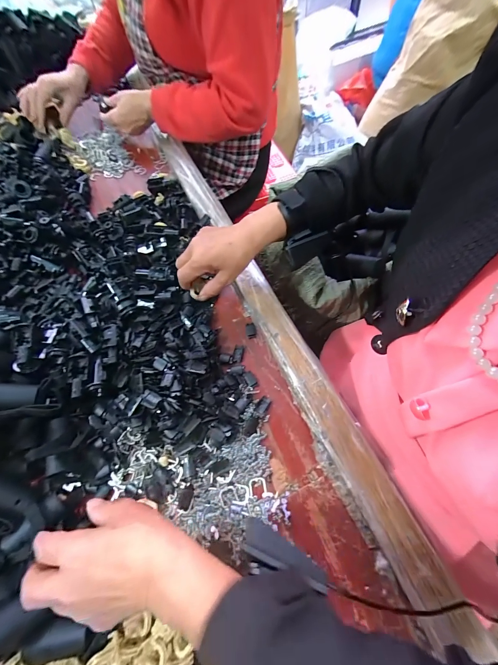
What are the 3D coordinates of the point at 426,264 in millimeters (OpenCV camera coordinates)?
(132, -51, 199)

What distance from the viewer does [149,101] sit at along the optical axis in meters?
0.512

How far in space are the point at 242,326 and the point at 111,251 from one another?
0.254 m

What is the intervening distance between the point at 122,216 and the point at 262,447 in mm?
439

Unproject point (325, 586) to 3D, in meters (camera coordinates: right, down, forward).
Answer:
(0.057, 0.187, 0.200)

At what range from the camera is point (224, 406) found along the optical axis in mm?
332

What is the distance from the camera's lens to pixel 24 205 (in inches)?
17.70

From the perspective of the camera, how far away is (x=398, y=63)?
1081mm

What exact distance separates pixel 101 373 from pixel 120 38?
81.8 centimetres

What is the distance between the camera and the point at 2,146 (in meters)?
0.530

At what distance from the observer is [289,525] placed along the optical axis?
291 mm

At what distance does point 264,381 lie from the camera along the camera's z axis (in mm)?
360

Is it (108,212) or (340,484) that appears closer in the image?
(340,484)

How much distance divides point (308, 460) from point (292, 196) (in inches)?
12.39

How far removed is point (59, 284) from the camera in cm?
42.7

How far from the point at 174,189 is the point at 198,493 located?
20.29 inches

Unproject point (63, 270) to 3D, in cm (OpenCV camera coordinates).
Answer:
(-30.2, -10.1, 44.3)

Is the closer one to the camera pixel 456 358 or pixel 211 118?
pixel 456 358

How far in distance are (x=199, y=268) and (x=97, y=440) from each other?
0.799ft

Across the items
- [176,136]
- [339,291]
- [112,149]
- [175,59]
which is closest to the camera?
[339,291]

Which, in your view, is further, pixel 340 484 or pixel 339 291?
pixel 339 291

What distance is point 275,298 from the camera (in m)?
0.397

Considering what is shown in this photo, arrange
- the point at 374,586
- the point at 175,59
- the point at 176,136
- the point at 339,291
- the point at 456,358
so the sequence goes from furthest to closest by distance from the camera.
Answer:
the point at 176,136 → the point at 175,59 → the point at 339,291 → the point at 374,586 → the point at 456,358
